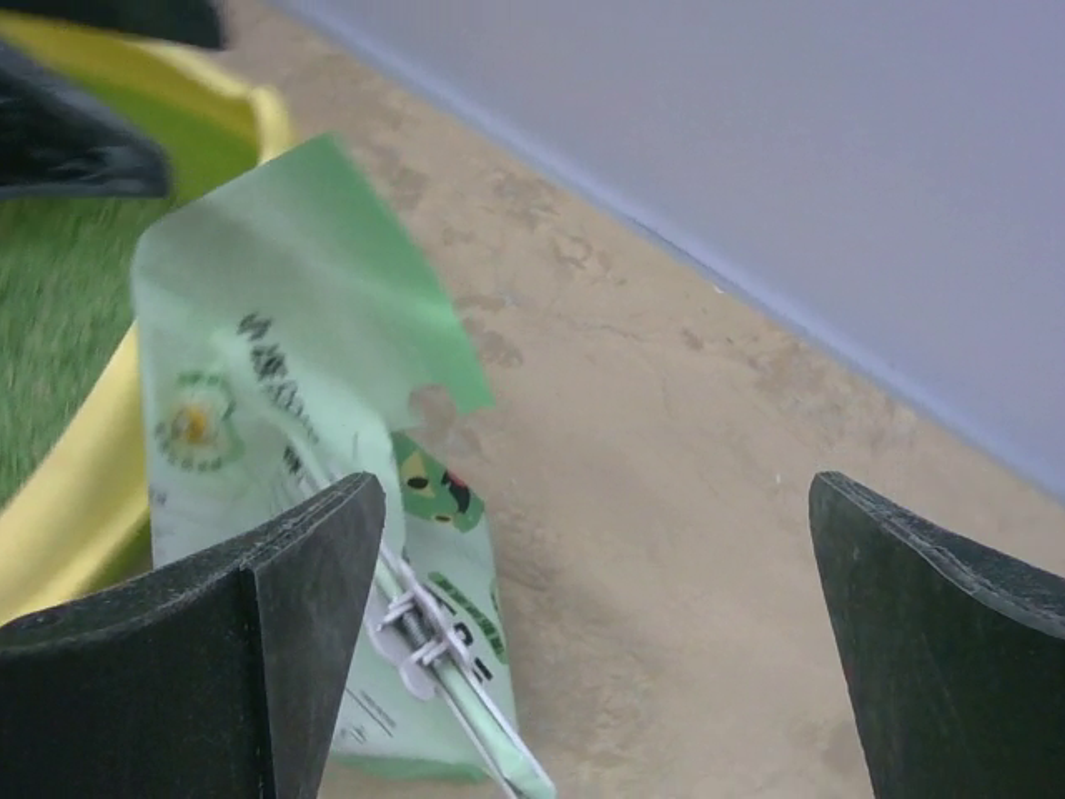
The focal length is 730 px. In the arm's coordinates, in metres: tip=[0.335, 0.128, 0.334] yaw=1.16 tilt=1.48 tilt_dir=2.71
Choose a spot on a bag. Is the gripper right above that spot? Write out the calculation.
Bag: at (297, 323)
Spot straight below the gripper: (496, 689)
Offset right in the picture ≈ -0.103 m
Offset up in the picture ≈ 0.132 m
Picture right, in the arm's axes = (cos(yaw), sin(yaw)) = (cos(1.16), sin(1.16)) = (0.399, 0.917)
Picture up, in the arm's axes = (-sin(yaw), cos(yaw)) = (-0.917, 0.399)
Move = offset right × picture right + offset up × picture up = -0.103 × (0.399, 0.917) + 0.132 × (-0.917, 0.399) = (-0.162, -0.042) m
Goal = tip + move = (0.335, 0.128) + (-0.162, -0.042) = (0.173, 0.086) m
Distance to move = √((-0.162)² + (-0.042)²) = 0.167 m
Lined up (within 0.02 m)? 0.167 ≥ 0.02, so no
